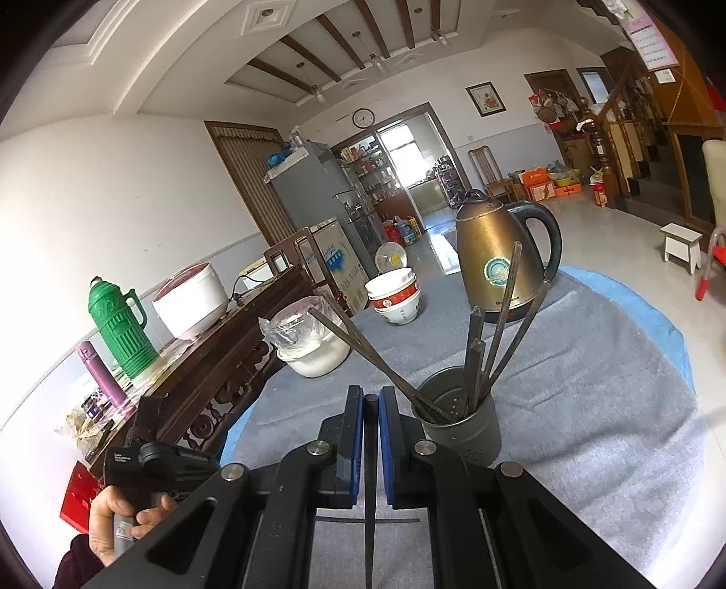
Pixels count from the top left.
Question: What's the straight distance from pixel x=304, y=290 over to pixel x=543, y=200 in metres?
Answer: approximately 3.79 meters

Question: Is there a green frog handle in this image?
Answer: no

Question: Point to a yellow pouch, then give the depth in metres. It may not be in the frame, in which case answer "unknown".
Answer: unknown

Question: Which is farther away in this picture, pixel x=350, y=178 or the kettle at x=495, y=267? It may not be in the frame, in which case answer "unknown".
Answer: pixel x=350, y=178

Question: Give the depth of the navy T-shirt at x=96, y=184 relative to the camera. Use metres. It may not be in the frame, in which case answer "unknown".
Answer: unknown

